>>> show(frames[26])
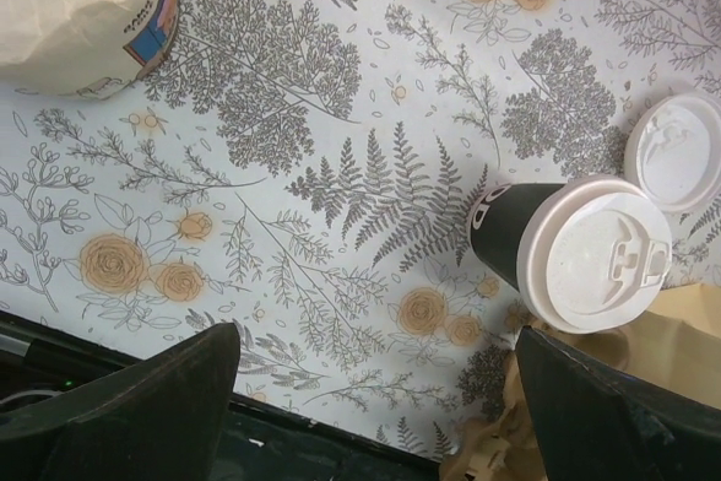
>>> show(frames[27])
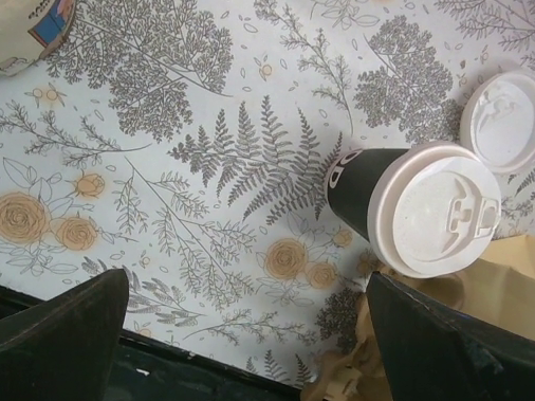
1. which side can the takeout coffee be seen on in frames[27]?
Right.
